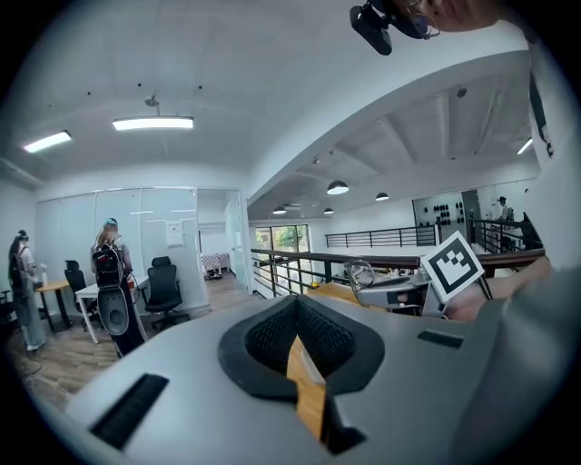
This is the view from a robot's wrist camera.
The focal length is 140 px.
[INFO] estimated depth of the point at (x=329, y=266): 1.35 meters
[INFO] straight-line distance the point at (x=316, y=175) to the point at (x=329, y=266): 4.58 meters
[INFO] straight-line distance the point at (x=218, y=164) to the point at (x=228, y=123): 0.90 meters
